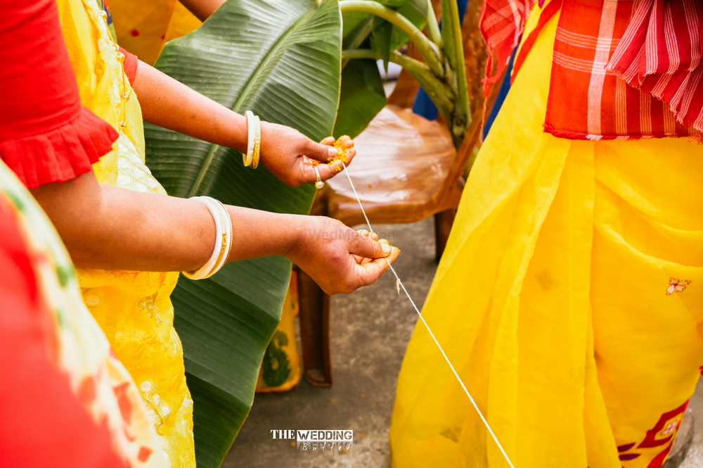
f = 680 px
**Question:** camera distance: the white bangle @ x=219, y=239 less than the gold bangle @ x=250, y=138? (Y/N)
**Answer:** Y

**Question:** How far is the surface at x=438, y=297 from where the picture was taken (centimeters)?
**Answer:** 95.0

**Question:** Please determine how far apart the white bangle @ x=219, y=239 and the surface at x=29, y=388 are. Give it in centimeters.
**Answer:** 24.1

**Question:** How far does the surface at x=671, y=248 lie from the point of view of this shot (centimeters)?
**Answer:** 80.8

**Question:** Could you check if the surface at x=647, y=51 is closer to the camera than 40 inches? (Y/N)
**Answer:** Y

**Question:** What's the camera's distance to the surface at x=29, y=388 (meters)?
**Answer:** 0.327

